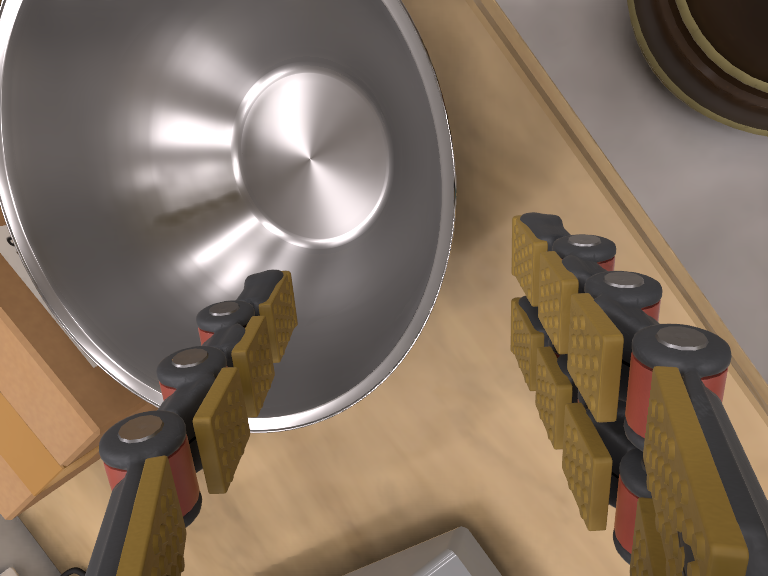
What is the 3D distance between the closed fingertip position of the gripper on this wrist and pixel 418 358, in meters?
0.24

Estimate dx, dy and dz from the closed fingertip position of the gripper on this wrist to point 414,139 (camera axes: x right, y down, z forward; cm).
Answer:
(1.2, -9.2, 17.3)

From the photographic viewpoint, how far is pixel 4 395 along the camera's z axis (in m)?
0.41

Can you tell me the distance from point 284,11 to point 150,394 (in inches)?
9.00

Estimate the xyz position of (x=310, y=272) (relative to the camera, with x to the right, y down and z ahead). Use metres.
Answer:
(-0.049, -0.010, 0.402)

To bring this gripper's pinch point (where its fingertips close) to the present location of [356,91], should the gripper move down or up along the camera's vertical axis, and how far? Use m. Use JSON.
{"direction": "up", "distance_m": 0.128}

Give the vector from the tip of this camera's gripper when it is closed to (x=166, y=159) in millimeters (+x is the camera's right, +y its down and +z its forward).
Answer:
(-148, -92, 229)

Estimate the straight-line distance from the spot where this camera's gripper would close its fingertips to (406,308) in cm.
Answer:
15.0

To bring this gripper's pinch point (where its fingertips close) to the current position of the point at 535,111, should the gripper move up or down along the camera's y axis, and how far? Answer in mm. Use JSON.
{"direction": "up", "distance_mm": 106}

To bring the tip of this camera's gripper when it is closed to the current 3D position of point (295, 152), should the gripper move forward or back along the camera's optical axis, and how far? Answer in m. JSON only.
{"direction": "forward", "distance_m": 0.228}

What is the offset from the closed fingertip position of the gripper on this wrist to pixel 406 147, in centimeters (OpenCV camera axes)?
(0.8, -9.0, 18.5)

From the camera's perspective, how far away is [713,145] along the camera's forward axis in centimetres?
105.8

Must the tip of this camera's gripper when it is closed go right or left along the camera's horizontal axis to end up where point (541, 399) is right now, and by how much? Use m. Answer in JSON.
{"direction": "right", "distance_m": 0.034}

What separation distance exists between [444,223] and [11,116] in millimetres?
247

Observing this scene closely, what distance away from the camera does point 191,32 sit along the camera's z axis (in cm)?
35.8

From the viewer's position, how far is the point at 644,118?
1.08 meters

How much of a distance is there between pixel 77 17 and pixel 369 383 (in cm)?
24.6

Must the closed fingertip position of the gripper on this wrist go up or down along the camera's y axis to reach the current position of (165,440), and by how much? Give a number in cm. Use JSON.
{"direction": "down", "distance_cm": 1.8}

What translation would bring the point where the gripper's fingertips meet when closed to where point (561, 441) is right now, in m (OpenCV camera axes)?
(0.037, 0.028, -0.025)

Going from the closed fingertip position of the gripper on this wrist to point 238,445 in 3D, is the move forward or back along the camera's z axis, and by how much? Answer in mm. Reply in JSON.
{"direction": "back", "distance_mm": 41}
